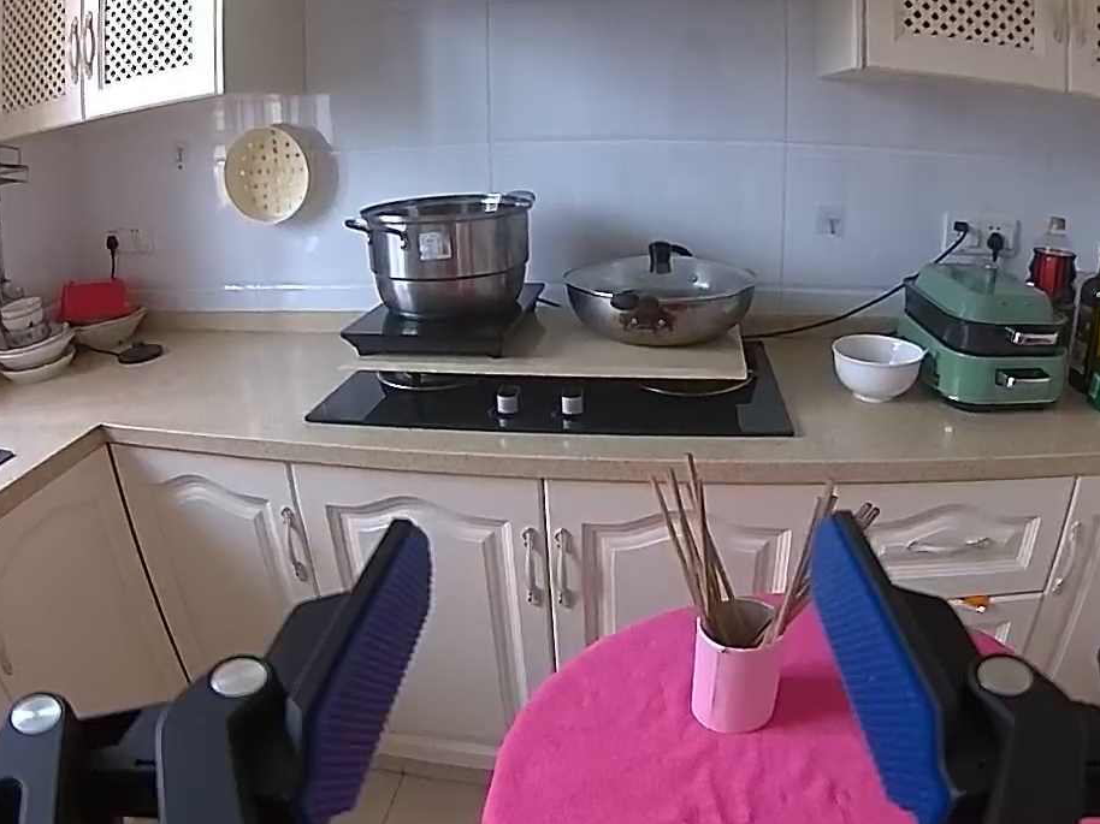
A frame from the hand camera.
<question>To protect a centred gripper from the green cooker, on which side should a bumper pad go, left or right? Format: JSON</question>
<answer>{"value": "right"}</answer>
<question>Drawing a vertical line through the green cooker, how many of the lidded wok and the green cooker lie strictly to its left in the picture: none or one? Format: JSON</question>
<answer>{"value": "one"}</answer>
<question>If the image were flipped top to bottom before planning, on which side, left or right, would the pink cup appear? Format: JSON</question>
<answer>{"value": "right"}</answer>
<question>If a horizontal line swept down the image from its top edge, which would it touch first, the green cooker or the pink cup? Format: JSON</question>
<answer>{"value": "the green cooker"}</answer>
